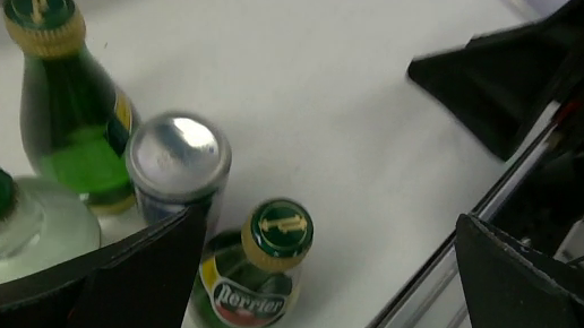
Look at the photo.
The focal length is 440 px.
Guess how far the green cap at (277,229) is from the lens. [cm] 17.4
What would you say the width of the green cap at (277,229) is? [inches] 1.0
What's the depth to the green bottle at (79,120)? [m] 0.224
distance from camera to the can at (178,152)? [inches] 8.8
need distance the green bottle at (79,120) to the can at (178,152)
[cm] 5.3
